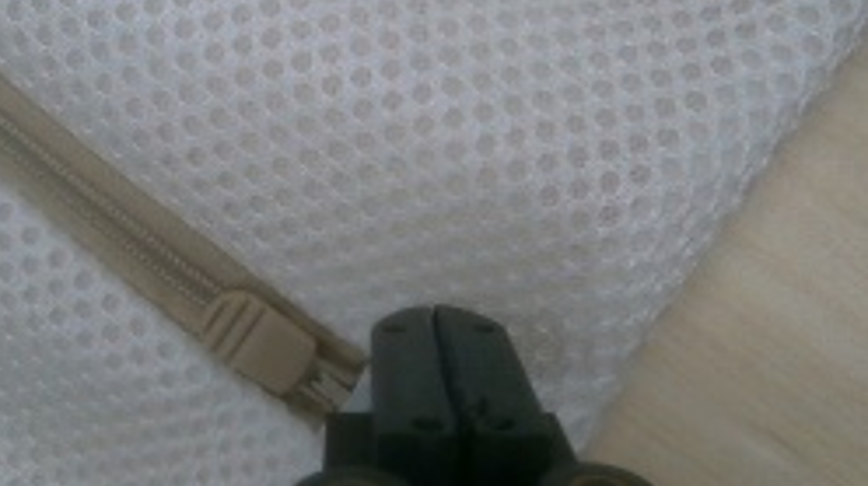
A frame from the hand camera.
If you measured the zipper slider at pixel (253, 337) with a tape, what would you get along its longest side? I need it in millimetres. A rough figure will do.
21
